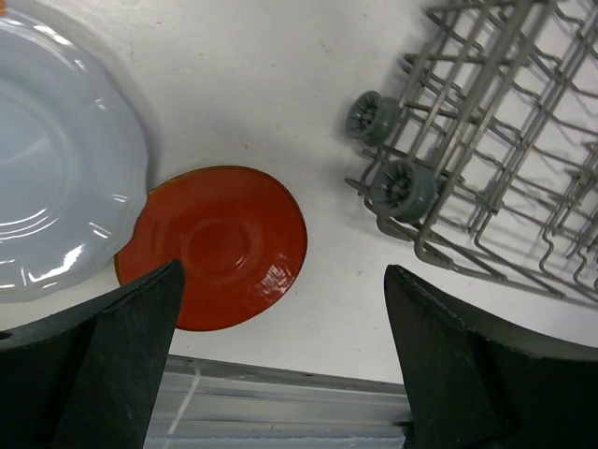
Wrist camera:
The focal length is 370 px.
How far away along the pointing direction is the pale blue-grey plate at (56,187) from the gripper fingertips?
6.0 cm

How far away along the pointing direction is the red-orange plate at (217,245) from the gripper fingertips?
6.1 cm

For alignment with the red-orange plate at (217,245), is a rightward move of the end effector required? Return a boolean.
false

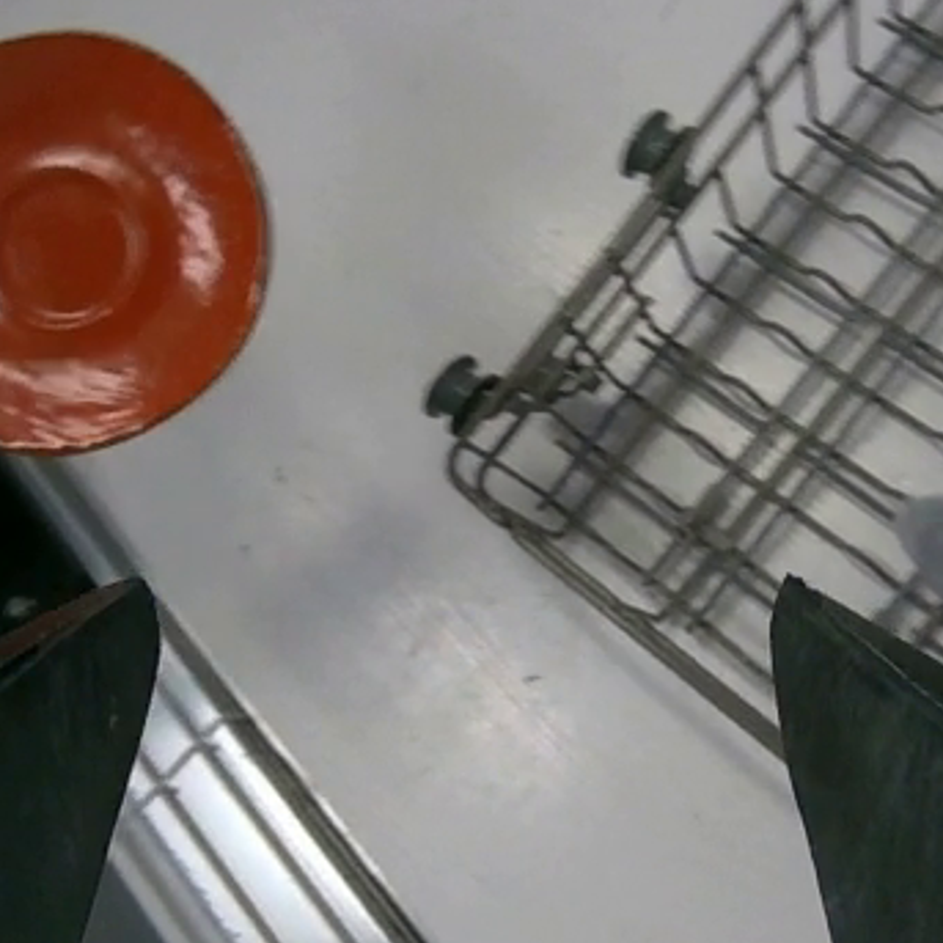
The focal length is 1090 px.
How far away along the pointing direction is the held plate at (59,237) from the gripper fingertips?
16.8 cm

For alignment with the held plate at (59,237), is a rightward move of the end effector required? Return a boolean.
false

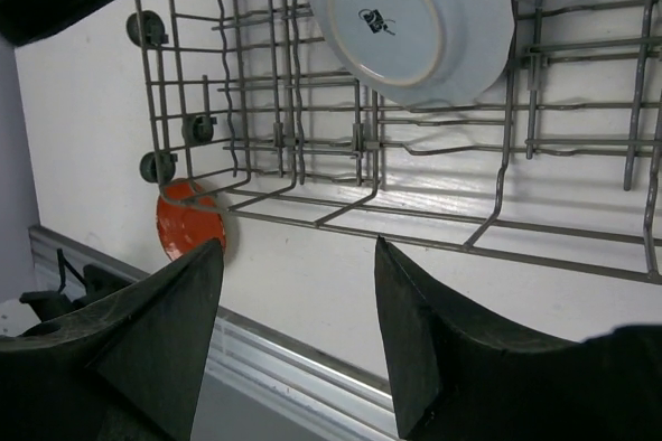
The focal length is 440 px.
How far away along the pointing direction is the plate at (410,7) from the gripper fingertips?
16.0 cm

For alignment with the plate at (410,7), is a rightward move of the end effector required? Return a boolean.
true

